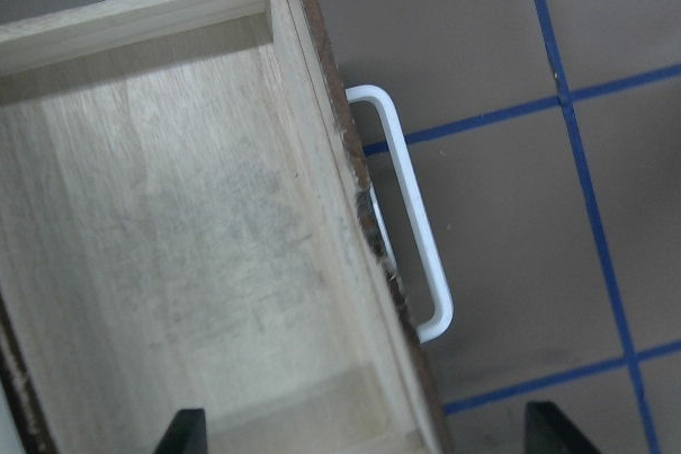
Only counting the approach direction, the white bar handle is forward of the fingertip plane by seventeen centimetres.
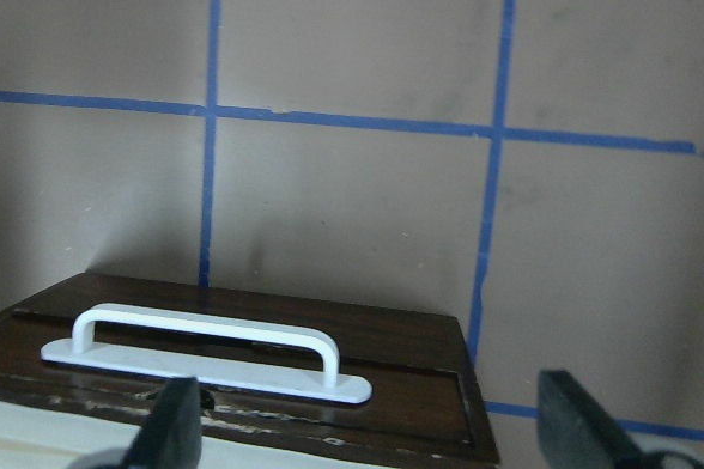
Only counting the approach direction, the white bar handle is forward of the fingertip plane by seventeen centimetres.
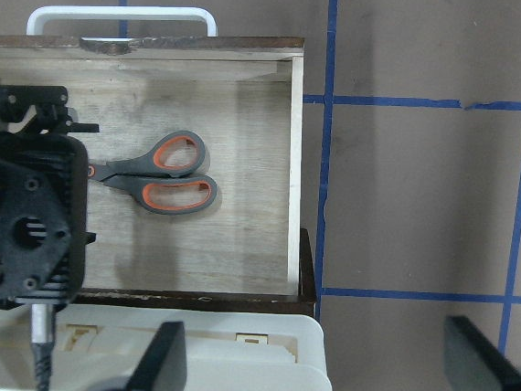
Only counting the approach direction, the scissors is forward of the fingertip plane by twenty-four centimetres.
